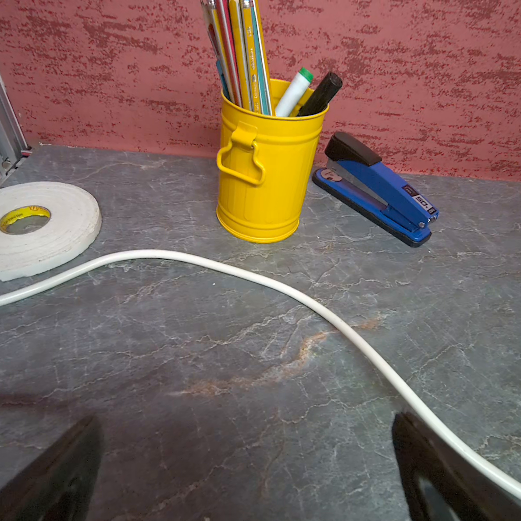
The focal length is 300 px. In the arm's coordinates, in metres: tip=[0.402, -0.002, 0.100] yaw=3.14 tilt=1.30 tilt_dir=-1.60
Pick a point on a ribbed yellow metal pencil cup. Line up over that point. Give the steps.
Ribbed yellow metal pencil cup: at (266, 181)
Where the gripper would land: (229, 498)
Gap right in the picture: about 0.020 m
Gap up in the picture: about 0.193 m
Picture right, in the arm's axes = (cos(yaw), sin(yaw)) = (cos(3.14), sin(3.14)) = (-1.000, 0.002)
Picture up, in the arm's axes = (-sin(yaw), cos(yaw)) = (-0.002, -1.000)
Move = gap right * picture right + gap up * picture up = 0.020 * (-1.000, 0.002) + 0.193 * (-0.002, -1.000) = (-0.020, -0.193) m
Target = tip + move = (0.402, -0.002) + (-0.020, -0.193) = (0.382, -0.195) m
Length of the move = sqrt((-0.020)^2 + (-0.193)^2) = 0.194 m
Lined up already (within 0.02 m)? 0.194 >= 0.02, so no
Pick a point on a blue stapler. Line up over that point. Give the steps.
Blue stapler: at (380, 192)
Where the gripper would land: (229, 498)
Gap right in the picture: about 0.154 m
Gap up in the picture: about 0.252 m
Picture right, in the arm's axes = (cos(yaw), sin(yaw)) = (cos(3.14), sin(3.14)) = (-1.000, 0.002)
Picture up, in the arm's axes = (-sin(yaw), cos(yaw)) = (-0.002, -1.000)
Move = gap right * picture right + gap up * picture up = 0.154 * (-1.000, 0.002) + 0.252 * (-0.002, -1.000) = (-0.155, -0.252) m
Target = tip + move = (0.402, -0.002) + (-0.155, -0.252) = (0.247, -0.254) m
Length of the move = sqrt((-0.155)^2 + (-0.252)^2) = 0.296 m
Lined up already (within 0.02 m)? 0.296 >= 0.02, so no
